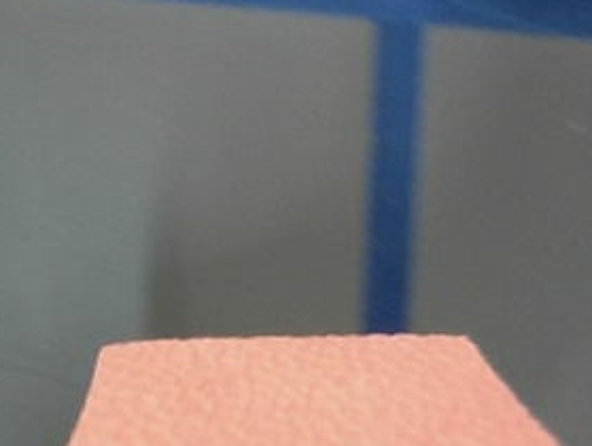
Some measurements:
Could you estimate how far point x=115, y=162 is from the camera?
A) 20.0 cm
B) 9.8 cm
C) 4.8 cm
A
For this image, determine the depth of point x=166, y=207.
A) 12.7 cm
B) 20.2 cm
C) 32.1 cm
B
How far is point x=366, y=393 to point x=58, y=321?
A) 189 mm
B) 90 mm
B
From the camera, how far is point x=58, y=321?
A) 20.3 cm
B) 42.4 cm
A
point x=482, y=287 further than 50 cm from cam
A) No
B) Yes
A
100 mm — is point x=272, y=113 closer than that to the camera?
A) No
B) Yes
A
